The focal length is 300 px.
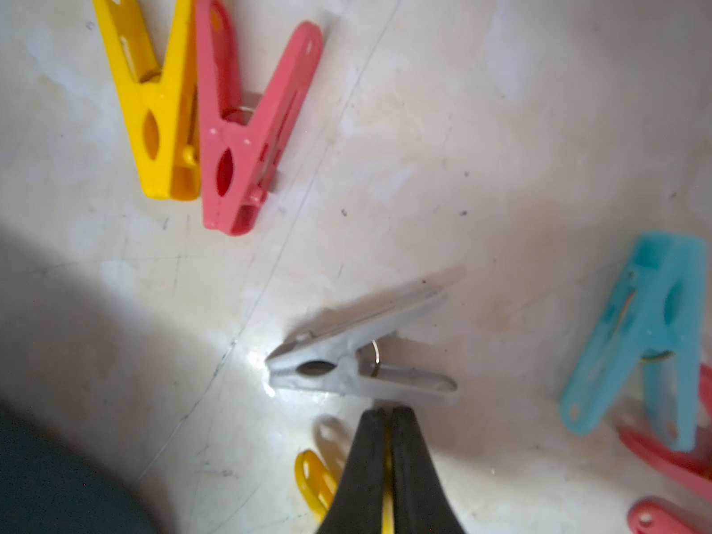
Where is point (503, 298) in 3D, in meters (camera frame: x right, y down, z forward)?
(0.044, 0.009, 0.085)

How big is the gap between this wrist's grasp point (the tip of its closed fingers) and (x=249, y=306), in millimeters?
61

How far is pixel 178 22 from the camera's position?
0.077 meters

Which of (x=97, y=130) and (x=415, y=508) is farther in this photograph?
(x=97, y=130)

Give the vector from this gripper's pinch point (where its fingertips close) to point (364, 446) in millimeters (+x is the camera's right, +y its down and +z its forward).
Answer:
(-12, -7, -16)

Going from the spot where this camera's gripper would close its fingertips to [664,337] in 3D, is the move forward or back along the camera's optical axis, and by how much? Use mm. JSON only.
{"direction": "back", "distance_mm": 25}

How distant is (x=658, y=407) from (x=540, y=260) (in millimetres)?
51

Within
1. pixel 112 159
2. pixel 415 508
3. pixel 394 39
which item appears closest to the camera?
pixel 415 508

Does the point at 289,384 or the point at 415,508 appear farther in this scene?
the point at 289,384

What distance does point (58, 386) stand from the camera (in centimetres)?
11.8

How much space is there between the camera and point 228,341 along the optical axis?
0.103 metres

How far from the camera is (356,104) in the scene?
8.4 cm

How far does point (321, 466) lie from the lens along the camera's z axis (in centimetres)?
10.1

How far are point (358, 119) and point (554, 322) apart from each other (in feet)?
0.260

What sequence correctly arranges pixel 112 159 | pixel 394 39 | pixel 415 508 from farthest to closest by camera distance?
pixel 112 159, pixel 394 39, pixel 415 508

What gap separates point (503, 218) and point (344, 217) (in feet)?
0.151

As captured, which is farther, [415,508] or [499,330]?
[499,330]

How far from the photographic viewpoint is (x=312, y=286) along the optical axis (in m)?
0.095

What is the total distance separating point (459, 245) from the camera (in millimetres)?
85

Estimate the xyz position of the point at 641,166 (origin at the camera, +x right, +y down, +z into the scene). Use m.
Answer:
(0.077, -0.025, 0.073)

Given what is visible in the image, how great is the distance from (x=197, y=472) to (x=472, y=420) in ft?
0.324

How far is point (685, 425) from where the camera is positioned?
0.072 metres

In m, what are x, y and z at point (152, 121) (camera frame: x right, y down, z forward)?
(-0.054, -0.036, 0.085)

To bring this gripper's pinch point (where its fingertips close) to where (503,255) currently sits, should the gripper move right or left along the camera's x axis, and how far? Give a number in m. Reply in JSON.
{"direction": "right", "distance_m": 0.029}

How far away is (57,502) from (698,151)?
20.5 centimetres

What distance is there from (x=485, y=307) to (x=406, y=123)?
5.5 cm

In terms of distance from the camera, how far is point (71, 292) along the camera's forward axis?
11.1 centimetres
